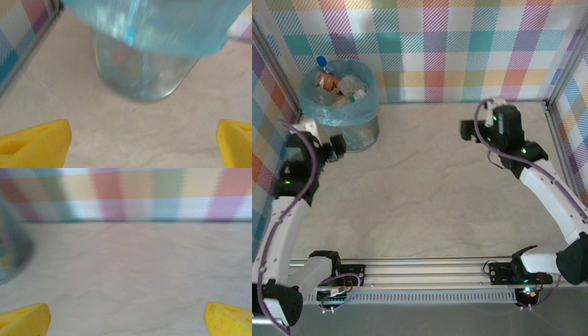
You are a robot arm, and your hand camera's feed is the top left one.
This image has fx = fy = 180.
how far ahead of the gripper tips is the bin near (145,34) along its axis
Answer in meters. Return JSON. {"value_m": 0.117}
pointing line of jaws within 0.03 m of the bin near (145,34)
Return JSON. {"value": true}
